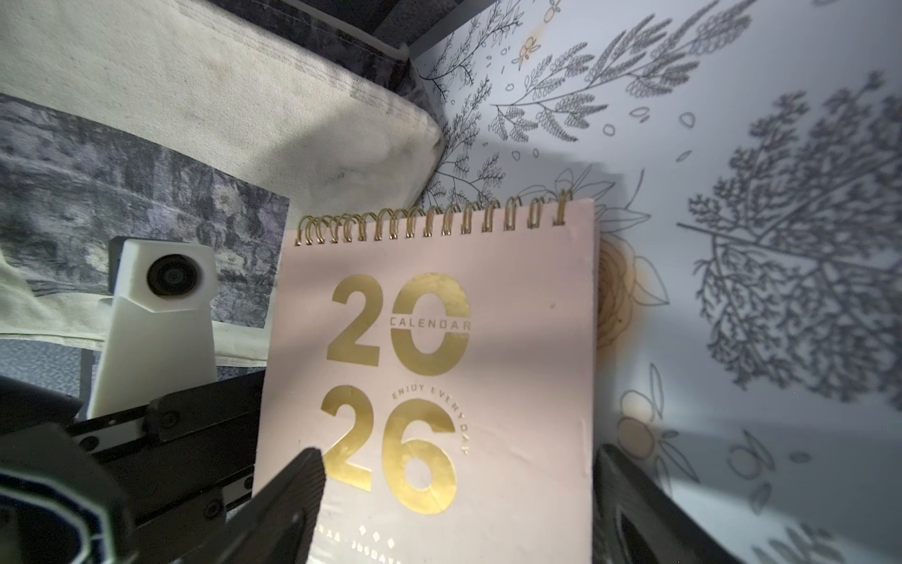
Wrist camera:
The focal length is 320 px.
how far ahead along the gripper direction is the peach-pink calendar at pixel (440, 366)
Reply in plain English.
Approximately 2 cm.
